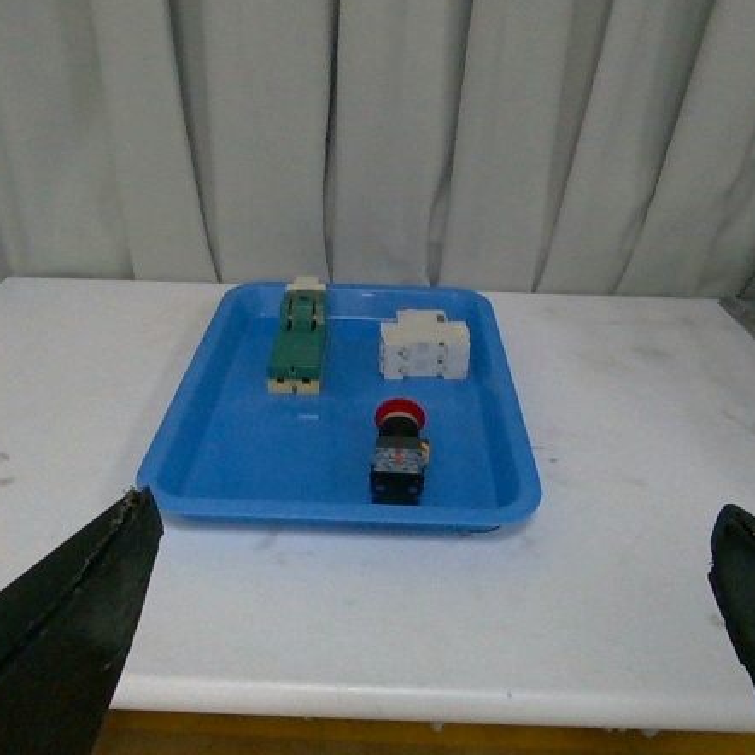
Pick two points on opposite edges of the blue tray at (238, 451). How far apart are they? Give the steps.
Real size ≈ 26.1 cm
Edge pixels: (174, 397), (519, 412)
Size in pixels = √((519 - 174)² + (412 - 397)²) = 345 px
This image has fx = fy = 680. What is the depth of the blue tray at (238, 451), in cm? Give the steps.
Depth = focal length · real size / size in pixels = 680 · 26.1 / 345 = 51.4 cm
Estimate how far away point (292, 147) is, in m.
0.66
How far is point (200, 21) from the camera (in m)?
0.61
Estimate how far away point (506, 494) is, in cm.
46.3
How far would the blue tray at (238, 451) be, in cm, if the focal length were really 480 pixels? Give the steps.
Depth = focal length · real size / size in pixels = 480 · 26.1 / 345 = 36.3 cm
